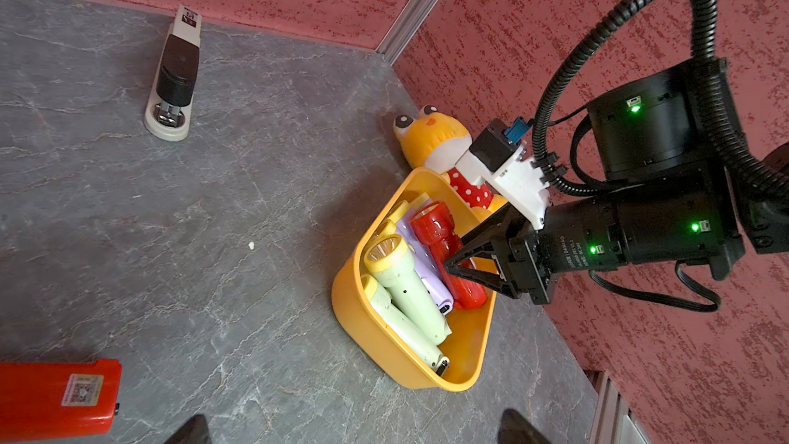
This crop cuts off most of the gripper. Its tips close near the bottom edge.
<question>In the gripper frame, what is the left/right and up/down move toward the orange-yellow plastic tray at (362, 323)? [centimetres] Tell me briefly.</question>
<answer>Move the gripper 0.8 cm right and 9.9 cm down.</answer>
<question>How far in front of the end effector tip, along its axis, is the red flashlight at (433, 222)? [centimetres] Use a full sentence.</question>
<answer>The approach depth from the fingertips to the red flashlight at (433, 222) is about 27.1 cm.</answer>
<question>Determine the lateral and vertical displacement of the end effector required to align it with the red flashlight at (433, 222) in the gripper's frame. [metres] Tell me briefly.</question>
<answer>Move 0.088 m right and 0.057 m down.</answer>
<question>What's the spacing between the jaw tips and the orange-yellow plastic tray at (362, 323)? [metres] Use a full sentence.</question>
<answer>The straight-line distance between the gripper tips and the orange-yellow plastic tray at (362, 323) is 0.191 m.</answer>
